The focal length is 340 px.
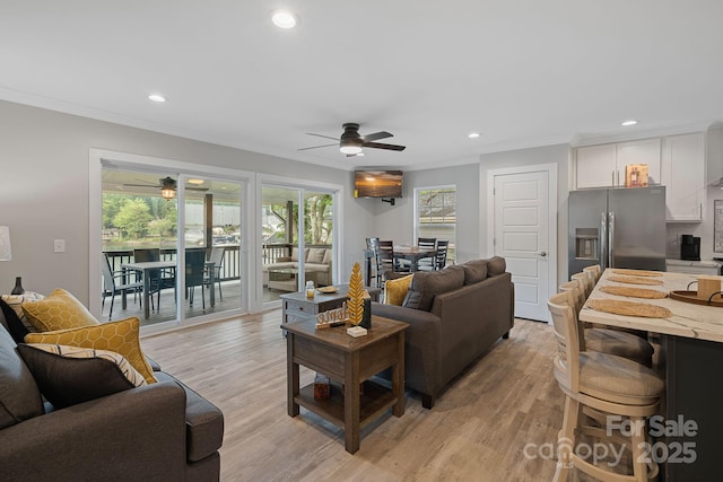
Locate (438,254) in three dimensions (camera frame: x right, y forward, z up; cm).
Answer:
(135, 586, -24)

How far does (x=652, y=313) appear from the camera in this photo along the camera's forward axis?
1515 mm

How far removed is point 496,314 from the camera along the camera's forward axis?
354cm

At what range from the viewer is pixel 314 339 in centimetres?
213

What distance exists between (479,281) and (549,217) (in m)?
2.18

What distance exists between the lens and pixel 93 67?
2635 millimetres

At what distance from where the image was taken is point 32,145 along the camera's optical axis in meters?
3.25

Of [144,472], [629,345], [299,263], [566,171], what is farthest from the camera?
[299,263]

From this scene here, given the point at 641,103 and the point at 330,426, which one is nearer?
the point at 330,426

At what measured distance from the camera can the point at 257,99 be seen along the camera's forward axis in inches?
131

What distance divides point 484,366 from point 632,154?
3485 mm

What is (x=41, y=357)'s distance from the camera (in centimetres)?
121

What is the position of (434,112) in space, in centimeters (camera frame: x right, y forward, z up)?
(80, 368, 142)

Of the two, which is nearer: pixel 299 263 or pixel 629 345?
pixel 629 345

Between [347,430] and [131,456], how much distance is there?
3.76 ft

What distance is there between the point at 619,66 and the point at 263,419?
3780 mm

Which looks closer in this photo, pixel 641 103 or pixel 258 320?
pixel 641 103

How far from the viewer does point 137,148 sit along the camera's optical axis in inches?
155

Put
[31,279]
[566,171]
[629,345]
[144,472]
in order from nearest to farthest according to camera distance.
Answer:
[144,472]
[629,345]
[31,279]
[566,171]

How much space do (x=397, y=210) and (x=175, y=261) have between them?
4.25 metres

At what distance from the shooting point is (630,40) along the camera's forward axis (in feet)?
7.43

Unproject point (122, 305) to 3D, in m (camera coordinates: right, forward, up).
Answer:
(-3.36, 4.72, -0.91)

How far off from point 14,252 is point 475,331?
4.37 meters
